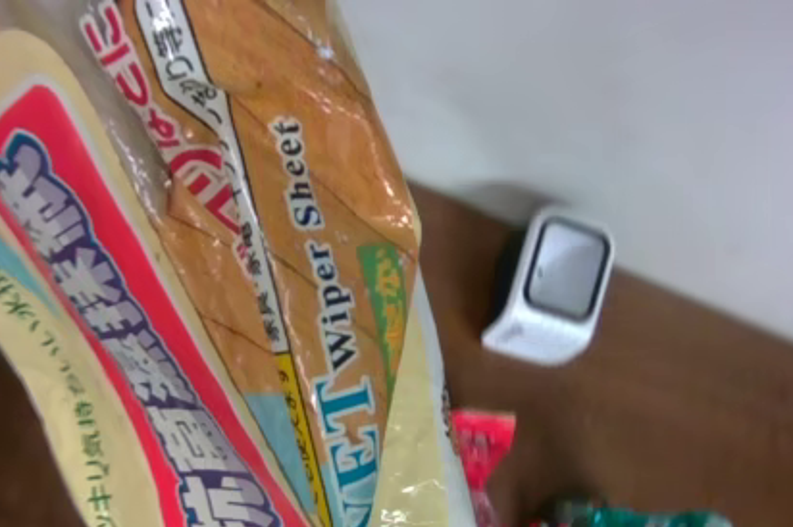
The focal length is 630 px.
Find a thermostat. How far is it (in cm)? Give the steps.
Position in the image: (559, 258)
Edge pixels: (531, 360), (567, 218)
Size in the image = √((567 − 531)² + (360 − 218)²) = 146 px
True size ≈ 13.4 cm
Depth = focal length × true size / size in the image = 630 × 13.4 / 146 = 57.8 cm
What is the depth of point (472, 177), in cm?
60.4
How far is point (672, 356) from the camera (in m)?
0.675
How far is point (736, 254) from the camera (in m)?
0.611
